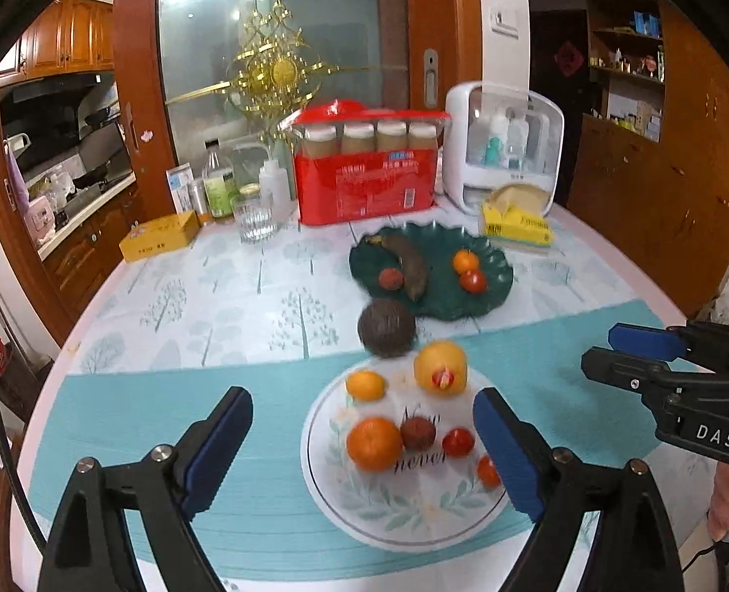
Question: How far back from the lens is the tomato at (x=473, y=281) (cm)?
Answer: approximately 38.8 centimeters

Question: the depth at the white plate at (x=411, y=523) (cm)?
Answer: approximately 18.8 centimeters

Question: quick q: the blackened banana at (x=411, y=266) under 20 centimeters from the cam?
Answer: no

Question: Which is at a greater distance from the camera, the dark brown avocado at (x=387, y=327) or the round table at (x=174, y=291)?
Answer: the round table

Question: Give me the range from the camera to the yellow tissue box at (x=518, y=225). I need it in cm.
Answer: approximately 47.8 centimeters

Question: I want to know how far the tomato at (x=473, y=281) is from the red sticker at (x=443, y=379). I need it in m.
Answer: approximately 0.178 meters

